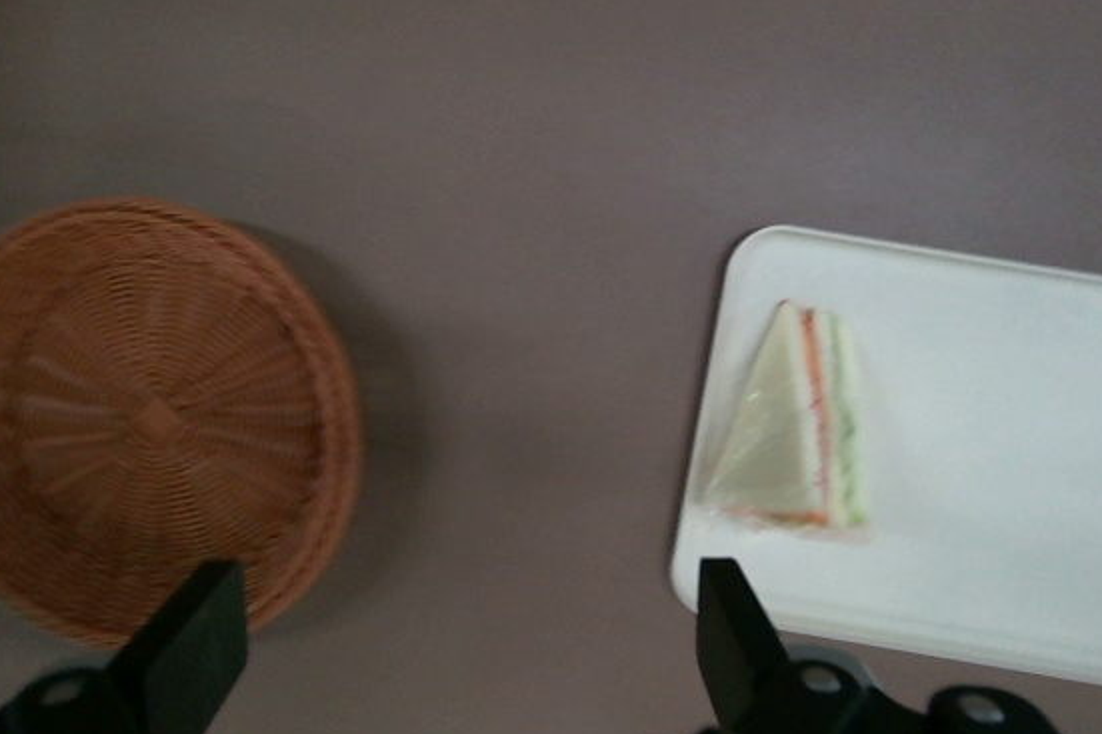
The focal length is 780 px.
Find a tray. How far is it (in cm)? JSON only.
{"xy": [1031, 481], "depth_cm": 50.3}
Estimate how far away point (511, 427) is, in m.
0.52
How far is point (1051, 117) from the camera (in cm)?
48.1
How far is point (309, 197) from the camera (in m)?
0.51
